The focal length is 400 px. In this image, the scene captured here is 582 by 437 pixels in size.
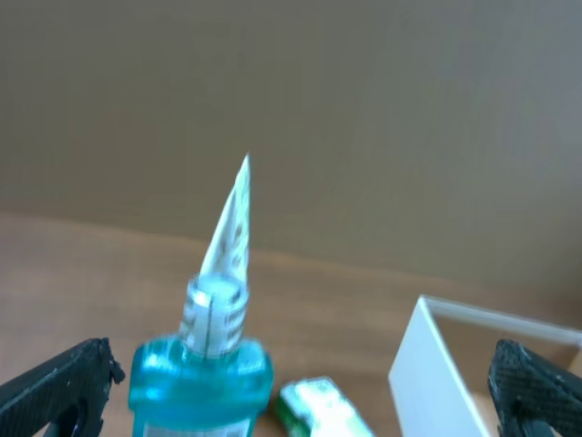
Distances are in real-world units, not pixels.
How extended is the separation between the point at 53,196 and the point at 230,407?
1.701 feet

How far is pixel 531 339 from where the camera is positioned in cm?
39.5

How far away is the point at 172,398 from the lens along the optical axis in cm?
19.9

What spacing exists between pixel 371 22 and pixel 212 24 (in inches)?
8.31

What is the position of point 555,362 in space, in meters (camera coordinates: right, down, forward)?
(0.280, 0.152, 0.403)

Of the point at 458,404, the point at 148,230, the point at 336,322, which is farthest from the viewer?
the point at 148,230

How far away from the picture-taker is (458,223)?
66.6cm

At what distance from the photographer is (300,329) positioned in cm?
47.3

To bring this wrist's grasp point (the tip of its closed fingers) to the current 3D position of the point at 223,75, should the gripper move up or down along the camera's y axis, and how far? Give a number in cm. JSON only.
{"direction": "up", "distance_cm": 22.9}

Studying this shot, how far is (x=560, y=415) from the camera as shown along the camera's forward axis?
2.68 inches

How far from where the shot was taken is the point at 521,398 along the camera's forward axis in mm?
80

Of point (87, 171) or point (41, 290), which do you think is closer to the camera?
point (41, 290)

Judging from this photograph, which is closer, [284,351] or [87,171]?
[284,351]

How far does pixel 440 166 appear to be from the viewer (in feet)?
2.04

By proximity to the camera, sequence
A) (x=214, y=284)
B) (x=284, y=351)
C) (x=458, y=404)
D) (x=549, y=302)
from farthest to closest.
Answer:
(x=549, y=302), (x=284, y=351), (x=458, y=404), (x=214, y=284)

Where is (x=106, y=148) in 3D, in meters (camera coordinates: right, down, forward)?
(-0.265, -0.100, 0.571)

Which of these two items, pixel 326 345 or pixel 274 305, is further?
pixel 274 305

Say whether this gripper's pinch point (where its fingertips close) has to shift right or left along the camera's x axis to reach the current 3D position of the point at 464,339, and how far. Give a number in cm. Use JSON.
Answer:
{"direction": "right", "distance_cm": 17.9}

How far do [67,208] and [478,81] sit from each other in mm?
641

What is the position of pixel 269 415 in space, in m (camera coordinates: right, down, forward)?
(-0.018, 0.173, 0.345)

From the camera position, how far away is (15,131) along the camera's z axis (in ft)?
1.81

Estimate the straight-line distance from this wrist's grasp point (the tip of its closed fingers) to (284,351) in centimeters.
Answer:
35.4

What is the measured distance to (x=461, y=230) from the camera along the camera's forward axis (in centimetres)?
67.1

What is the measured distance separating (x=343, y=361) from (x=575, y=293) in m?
0.59

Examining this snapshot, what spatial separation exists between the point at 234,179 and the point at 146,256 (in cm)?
17.0

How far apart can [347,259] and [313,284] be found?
0.12 meters

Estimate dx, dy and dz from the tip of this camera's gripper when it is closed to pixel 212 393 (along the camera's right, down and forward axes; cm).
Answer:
(-4.2, 5.6, 10.6)
